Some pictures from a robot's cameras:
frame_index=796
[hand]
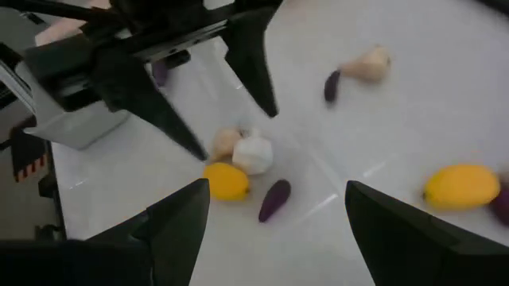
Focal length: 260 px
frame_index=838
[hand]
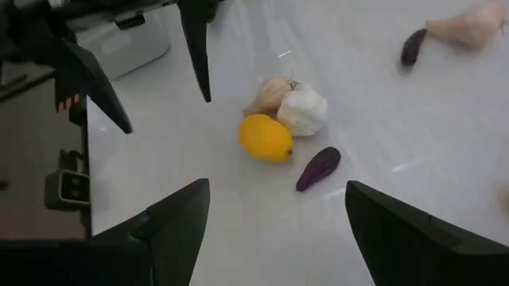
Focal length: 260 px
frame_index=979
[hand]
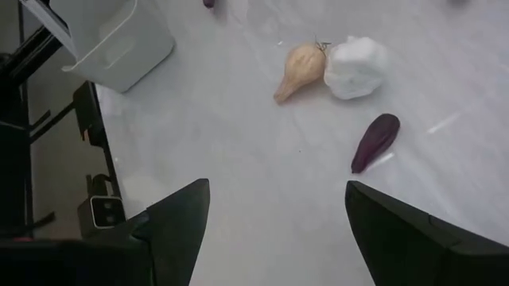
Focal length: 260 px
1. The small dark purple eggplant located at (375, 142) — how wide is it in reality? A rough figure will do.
23 mm
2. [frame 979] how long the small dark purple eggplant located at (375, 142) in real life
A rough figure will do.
56 mm
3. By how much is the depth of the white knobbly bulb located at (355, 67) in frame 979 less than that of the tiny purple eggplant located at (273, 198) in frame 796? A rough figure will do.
101 mm
